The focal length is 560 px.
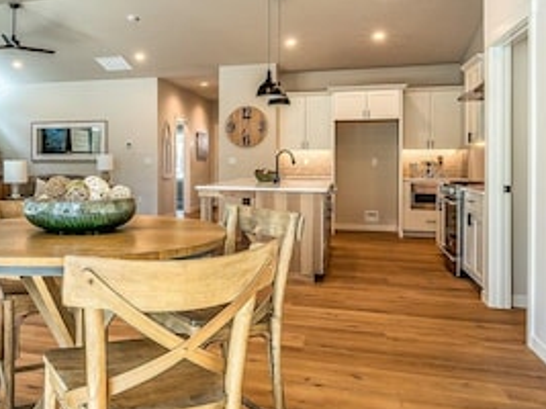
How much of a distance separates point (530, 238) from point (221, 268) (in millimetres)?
3016

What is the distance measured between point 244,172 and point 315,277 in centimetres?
382

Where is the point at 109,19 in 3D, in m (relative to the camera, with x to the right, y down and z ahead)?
(-2.30, -2.61, 7.39)

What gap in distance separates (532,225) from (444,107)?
17.3 ft

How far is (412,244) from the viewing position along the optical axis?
317 inches

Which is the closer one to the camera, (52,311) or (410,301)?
(52,311)

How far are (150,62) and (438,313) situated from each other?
6323 mm

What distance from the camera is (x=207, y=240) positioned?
1838 mm

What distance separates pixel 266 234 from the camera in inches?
94.5

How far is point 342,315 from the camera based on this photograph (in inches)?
169

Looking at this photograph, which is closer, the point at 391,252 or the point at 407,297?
the point at 407,297

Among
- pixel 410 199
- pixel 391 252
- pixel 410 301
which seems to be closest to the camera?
pixel 410 301

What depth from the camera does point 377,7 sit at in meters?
6.99

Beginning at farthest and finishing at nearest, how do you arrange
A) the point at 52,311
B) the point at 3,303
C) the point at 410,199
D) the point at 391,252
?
1. the point at 410,199
2. the point at 391,252
3. the point at 3,303
4. the point at 52,311

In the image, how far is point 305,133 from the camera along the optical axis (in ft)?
29.1

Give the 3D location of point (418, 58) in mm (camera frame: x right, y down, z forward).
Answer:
(2032, -2178, 8705)

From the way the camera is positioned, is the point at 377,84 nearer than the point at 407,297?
No

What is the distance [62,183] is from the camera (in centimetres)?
196

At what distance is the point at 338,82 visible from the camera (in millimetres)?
9183

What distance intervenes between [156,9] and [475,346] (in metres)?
5.56

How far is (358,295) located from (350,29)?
403 centimetres

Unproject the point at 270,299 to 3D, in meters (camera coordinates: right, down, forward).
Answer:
(-0.03, 0.36, 2.23)

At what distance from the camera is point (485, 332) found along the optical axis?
407cm
